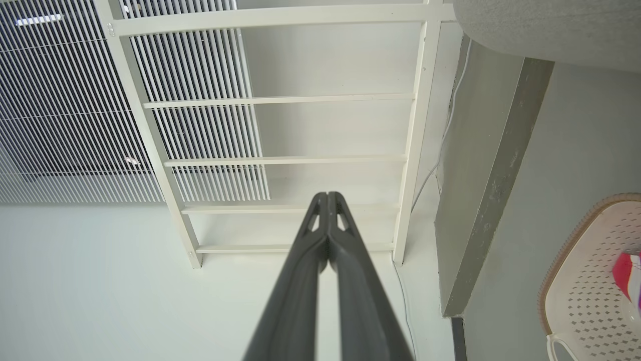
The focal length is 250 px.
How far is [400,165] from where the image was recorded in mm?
1051

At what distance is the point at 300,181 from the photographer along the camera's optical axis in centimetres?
110.7

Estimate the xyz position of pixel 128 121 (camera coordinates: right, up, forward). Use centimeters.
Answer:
(-72.9, 22.4, 91.3)

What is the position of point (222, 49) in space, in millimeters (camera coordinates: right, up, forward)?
(-287, 384, 712)

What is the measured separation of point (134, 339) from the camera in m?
0.928

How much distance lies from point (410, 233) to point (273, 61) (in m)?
0.865

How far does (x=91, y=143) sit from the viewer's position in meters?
0.968

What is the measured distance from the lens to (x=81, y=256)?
1.040 m

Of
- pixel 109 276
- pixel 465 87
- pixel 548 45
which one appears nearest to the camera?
pixel 548 45

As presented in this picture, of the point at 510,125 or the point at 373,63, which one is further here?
the point at 373,63

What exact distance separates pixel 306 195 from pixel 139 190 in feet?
2.496

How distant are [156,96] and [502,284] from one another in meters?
1.198

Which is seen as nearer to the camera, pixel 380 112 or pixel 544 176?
pixel 544 176

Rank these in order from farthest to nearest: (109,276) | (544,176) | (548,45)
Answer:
(109,276) > (544,176) > (548,45)

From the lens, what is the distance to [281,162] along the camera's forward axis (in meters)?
0.799

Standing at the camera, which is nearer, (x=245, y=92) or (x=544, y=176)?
(x=544, y=176)

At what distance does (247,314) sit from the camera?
3.112 feet

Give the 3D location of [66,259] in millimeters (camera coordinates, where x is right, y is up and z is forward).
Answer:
(-1132, -357, 1038)

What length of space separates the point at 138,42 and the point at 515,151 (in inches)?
42.68

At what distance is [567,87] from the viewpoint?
1.580ft

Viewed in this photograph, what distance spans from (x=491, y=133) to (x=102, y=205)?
1550 mm

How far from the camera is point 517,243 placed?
0.644 m

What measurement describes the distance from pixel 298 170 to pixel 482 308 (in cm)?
84.4
